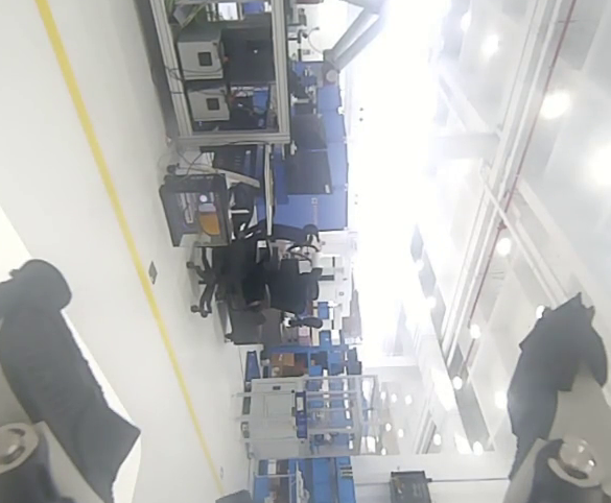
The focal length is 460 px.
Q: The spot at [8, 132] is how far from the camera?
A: roughly 1641 millimeters
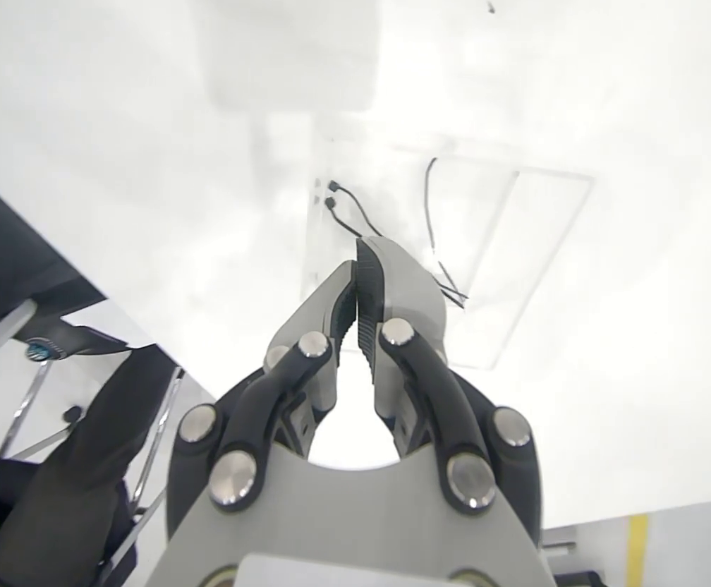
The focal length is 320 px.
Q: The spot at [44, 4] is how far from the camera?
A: roughly 102 millimeters
